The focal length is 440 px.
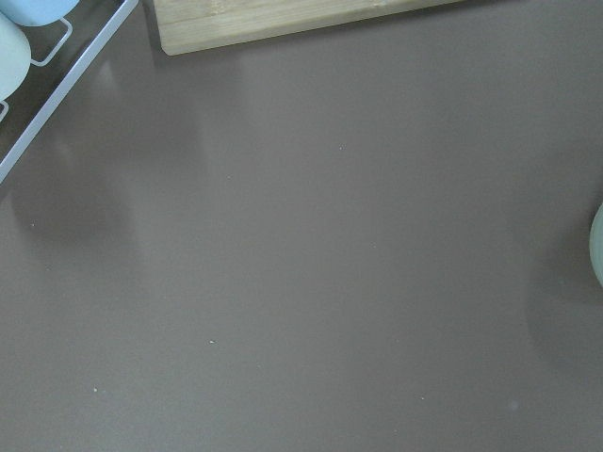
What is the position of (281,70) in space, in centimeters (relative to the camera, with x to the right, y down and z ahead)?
(-1.8, -13.7, 38.0)

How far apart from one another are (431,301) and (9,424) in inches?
15.03

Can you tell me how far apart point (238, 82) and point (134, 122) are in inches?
3.83

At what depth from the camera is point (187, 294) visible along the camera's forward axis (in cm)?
37.9

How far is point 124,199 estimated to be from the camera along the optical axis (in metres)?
0.380

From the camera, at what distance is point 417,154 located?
1.243ft

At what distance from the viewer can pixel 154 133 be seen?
0.380m

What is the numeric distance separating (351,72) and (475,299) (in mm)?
223

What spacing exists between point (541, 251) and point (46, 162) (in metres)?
0.436

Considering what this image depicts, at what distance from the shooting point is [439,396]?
378mm

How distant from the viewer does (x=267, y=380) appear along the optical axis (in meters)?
0.379

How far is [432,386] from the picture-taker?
1.241ft

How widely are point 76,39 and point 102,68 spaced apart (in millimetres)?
32

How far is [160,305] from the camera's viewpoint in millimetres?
380

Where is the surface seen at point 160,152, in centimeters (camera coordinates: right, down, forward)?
(-12.2, -6.6, 38.0)

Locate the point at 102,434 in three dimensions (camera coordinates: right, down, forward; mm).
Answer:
(-173, 179, 379)

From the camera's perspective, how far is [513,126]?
1.242 ft

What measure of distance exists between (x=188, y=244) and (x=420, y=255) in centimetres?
20.1
